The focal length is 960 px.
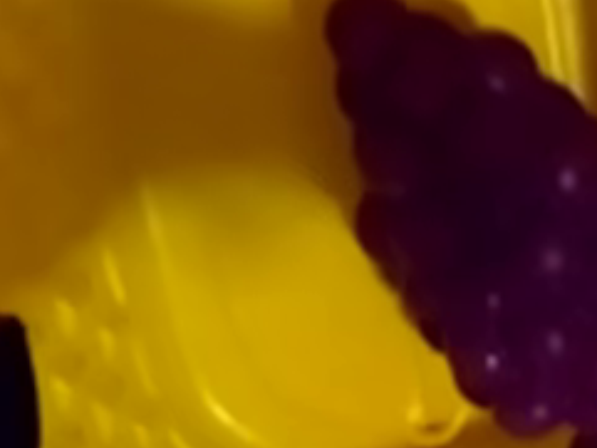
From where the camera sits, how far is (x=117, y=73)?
24.3 centimetres

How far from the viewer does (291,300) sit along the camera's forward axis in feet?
0.868

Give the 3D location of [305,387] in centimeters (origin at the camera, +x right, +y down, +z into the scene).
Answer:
(0.2, 4.7, 27.4)

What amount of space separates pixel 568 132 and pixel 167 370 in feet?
0.428

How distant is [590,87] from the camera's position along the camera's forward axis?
232 millimetres

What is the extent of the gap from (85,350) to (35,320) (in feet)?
0.073

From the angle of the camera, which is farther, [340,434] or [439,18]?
[340,434]

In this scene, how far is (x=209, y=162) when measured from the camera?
0.251m

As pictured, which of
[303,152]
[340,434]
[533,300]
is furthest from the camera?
[340,434]

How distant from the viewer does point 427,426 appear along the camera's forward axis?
0.276 m

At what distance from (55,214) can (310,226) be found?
68 millimetres

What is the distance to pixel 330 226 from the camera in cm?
25.5

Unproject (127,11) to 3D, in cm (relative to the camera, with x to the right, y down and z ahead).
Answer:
(-4.4, -5.4, 23.8)

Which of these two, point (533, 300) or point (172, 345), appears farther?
point (172, 345)

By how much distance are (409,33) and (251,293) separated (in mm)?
93

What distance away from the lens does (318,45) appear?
23.7 cm

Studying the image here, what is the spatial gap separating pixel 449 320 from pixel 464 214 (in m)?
0.028

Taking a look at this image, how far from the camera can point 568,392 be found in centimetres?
21.3

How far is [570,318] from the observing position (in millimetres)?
206

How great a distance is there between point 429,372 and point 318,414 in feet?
0.115

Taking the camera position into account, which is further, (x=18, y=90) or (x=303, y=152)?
(x=303, y=152)

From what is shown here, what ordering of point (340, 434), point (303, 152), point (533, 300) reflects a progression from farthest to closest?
point (340, 434)
point (303, 152)
point (533, 300)

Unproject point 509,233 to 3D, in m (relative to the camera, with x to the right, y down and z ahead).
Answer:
(0.045, 0.002, 0.203)
